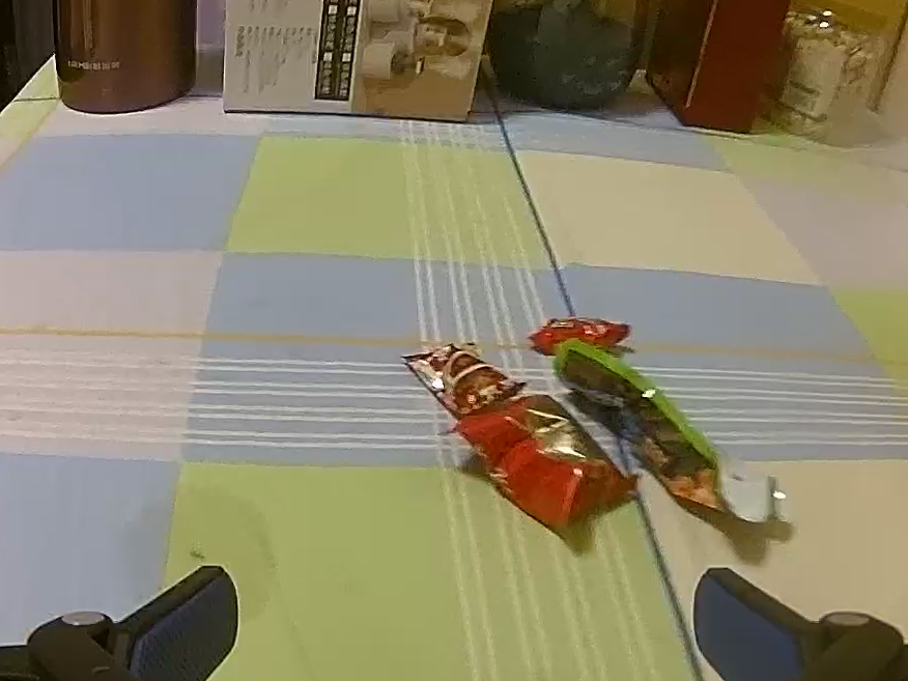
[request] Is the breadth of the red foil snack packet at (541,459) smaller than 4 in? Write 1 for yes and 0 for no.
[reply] 1
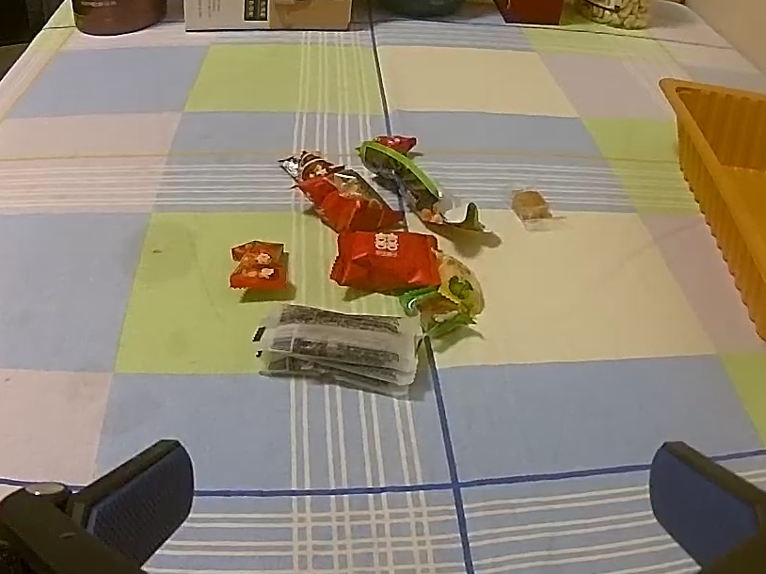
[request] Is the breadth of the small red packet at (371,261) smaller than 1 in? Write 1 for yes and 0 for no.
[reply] 0
